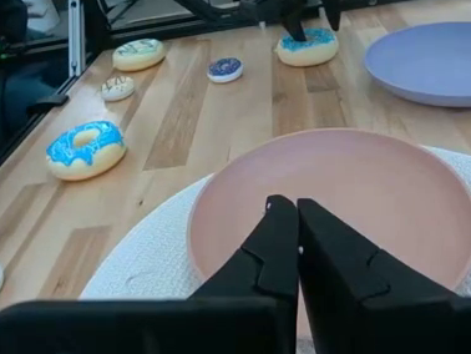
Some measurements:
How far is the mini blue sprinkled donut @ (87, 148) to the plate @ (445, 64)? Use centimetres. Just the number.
41.3
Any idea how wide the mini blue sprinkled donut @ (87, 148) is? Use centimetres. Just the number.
7.7
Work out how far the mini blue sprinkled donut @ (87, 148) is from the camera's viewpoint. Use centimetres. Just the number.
40.5
